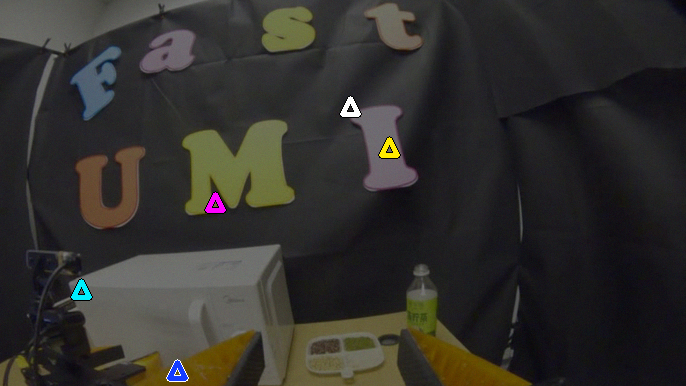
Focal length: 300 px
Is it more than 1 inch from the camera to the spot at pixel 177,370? yes
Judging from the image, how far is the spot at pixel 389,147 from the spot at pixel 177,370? 30.3 inches
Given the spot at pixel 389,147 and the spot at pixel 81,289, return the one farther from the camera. the spot at pixel 389,147
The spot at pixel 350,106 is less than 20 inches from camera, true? no
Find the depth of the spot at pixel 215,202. 29.7 inches
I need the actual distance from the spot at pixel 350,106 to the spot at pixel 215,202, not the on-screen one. 19.5 inches
